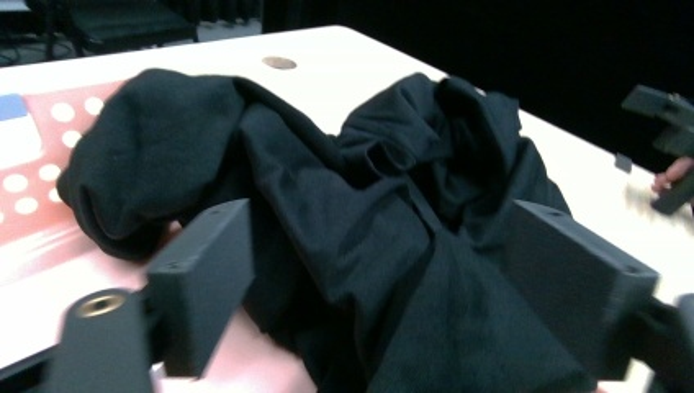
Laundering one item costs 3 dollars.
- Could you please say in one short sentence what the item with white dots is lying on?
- The item with white dots is lying on the table.
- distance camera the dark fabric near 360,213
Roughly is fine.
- 157 mm
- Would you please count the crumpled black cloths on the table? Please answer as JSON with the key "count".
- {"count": 1}
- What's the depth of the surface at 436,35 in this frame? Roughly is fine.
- 1379 mm
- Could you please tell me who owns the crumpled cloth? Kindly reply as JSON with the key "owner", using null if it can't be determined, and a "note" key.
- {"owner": null, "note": "The photo can't show who owns the cloth."}
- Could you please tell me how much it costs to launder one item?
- 3 dollars
